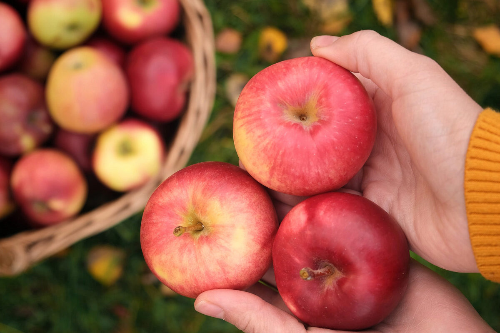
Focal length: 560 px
distance camera to the yellow-green apple at (304,126) ... 29cm
distance camera to the bruised apple at (208,229) ... 30cm
distance camera to the blurred apple at (86,91) ... 40cm
distance camera to the apple stem at (316,272) ... 27cm
the blurred apple at (86,91) width across ... 6cm
estimated width of the bruised apple at (208,229) ... 7cm
